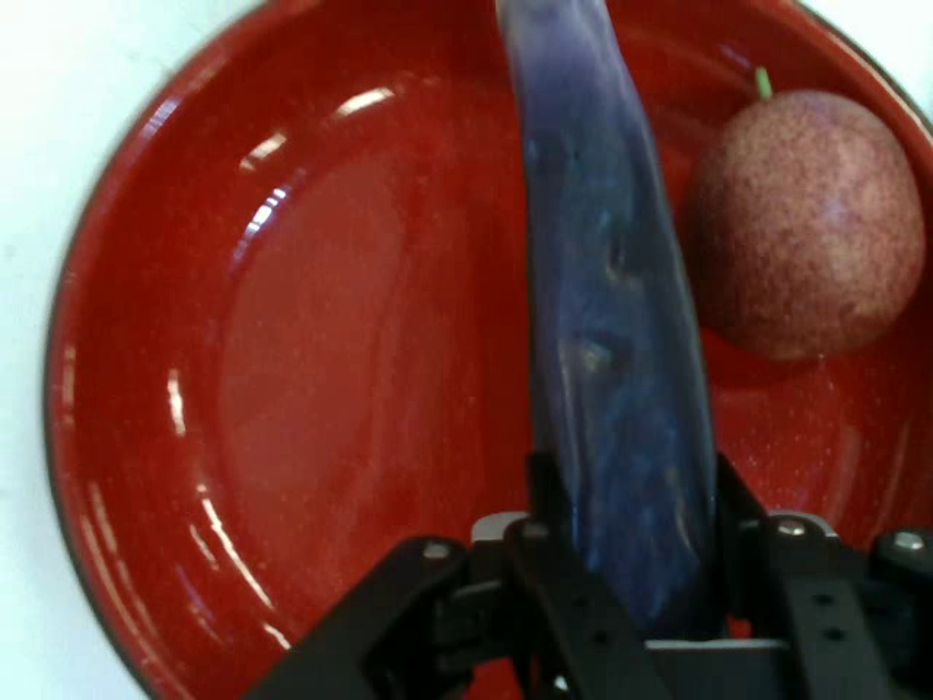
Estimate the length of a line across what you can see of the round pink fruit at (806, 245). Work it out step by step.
Physical span ≈ 6.8 cm
Edges: (782, 92), (824, 354)
Span in the image = √((824 − 782)² + (354 − 92)²) = 265 px
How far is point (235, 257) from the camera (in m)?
0.266
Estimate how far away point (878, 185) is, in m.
0.202
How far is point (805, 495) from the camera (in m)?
0.238
